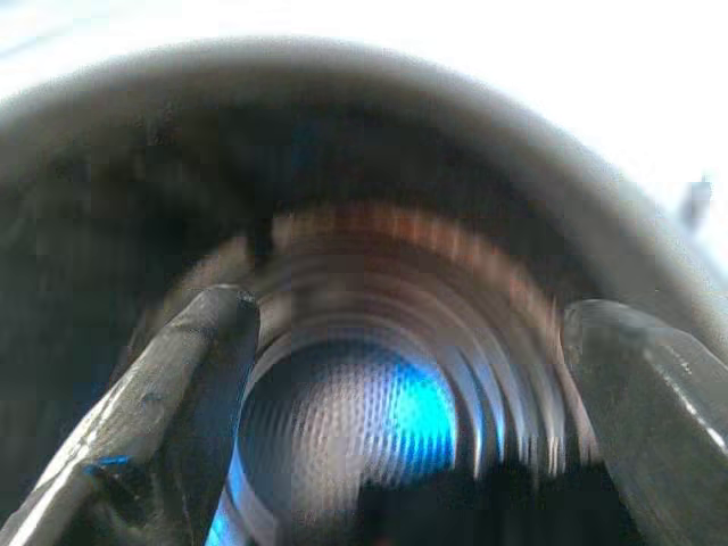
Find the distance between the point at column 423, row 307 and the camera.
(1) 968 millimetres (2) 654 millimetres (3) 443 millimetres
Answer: 2
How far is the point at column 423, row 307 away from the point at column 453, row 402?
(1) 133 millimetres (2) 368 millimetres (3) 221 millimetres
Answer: 1
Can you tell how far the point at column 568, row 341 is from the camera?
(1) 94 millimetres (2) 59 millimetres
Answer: 1
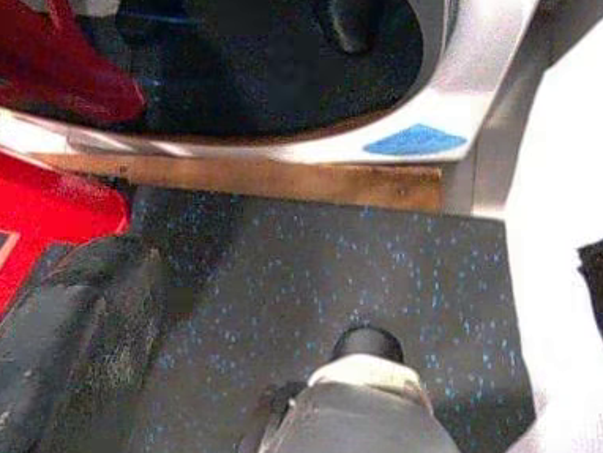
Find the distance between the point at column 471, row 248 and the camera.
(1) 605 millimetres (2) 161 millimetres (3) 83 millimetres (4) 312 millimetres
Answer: 1
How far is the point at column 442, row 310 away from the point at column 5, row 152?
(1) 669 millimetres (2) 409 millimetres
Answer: 2
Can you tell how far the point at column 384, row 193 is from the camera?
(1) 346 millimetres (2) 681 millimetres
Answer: 2
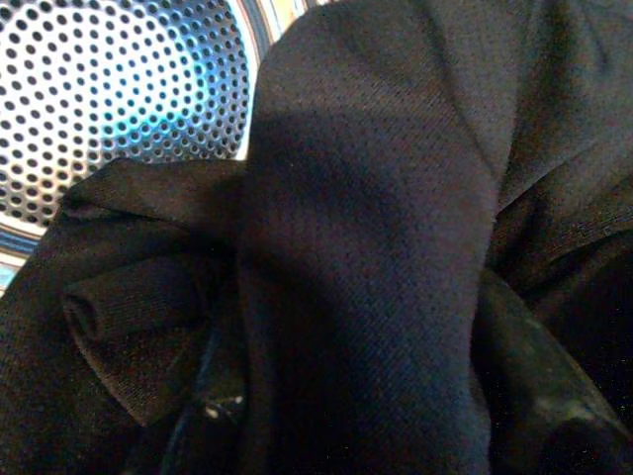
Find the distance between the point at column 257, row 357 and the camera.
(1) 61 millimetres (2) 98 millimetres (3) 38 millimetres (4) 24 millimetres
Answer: 1
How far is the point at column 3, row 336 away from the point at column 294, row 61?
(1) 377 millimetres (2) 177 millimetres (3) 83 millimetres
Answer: 3
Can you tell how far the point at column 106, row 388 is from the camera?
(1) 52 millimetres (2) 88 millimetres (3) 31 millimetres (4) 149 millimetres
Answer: 2
